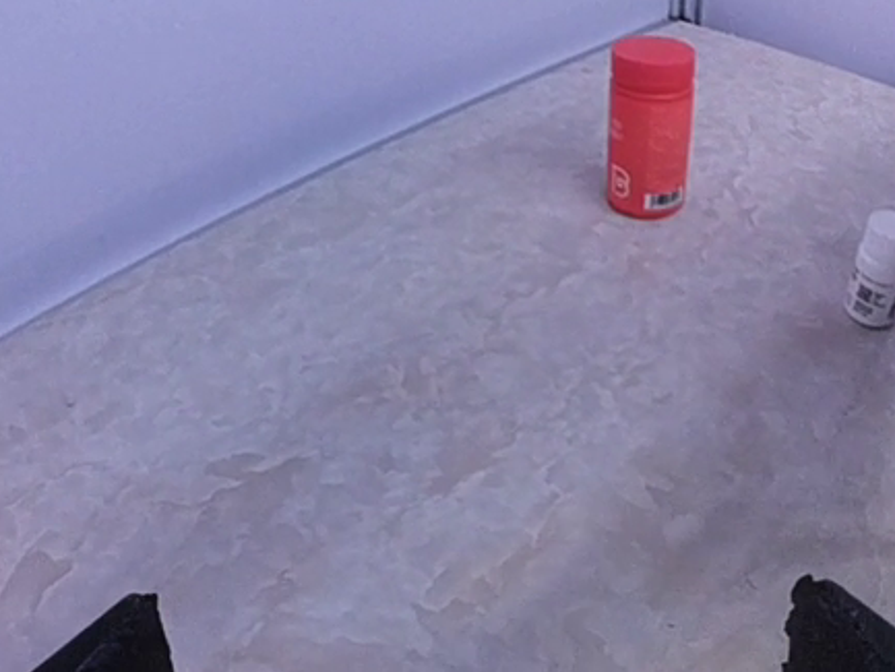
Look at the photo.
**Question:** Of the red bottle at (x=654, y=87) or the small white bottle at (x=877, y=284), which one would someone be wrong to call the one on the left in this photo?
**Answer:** the small white bottle

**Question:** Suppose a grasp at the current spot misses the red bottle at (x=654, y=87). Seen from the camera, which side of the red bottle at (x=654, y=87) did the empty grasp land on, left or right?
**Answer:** left

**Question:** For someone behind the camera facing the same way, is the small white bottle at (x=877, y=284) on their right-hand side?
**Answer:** yes

